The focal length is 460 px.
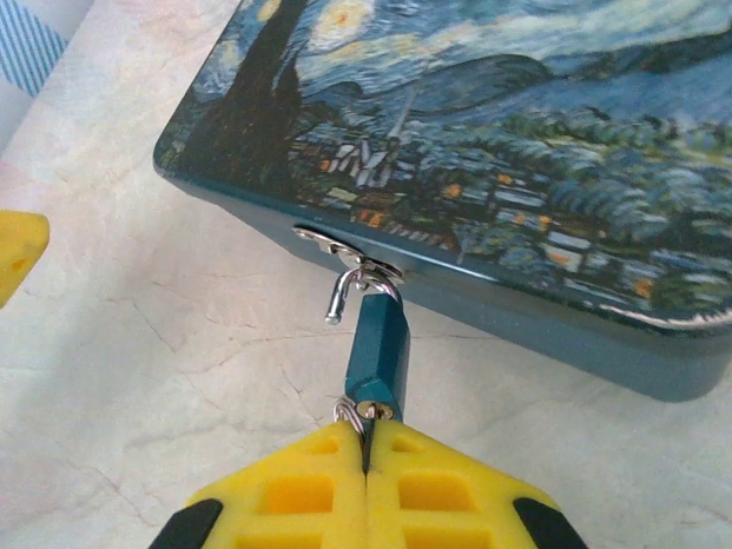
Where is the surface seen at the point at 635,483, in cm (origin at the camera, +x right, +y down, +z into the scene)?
(7.1, 5.5, 12.1)

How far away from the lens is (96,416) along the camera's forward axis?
24.2cm

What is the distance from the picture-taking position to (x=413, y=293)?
0.15 metres

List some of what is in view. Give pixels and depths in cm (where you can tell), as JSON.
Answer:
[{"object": "padlock", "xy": [377, 345], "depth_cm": 10.3}, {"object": "silvery shackle", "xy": [355, 290]}, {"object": "key", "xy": [371, 408], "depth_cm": 9.5}, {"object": "small metal hasp", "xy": [341, 246], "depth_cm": 11.7}]

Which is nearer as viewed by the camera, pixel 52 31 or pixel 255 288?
pixel 255 288

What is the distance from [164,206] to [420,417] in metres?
0.22

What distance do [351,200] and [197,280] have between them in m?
0.16

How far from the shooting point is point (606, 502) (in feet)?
0.40

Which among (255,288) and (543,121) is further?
(255,288)

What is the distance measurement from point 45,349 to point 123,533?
0.15 m

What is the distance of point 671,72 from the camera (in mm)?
80

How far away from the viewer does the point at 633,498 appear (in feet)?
0.39

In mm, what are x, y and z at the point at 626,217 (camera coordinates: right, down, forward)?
(42, -9, 76)

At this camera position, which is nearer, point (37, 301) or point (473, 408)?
point (473, 408)

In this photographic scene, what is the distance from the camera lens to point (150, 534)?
193 millimetres

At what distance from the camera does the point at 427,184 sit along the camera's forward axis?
100mm

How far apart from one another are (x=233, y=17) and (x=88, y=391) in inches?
8.24

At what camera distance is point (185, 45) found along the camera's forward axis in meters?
0.37
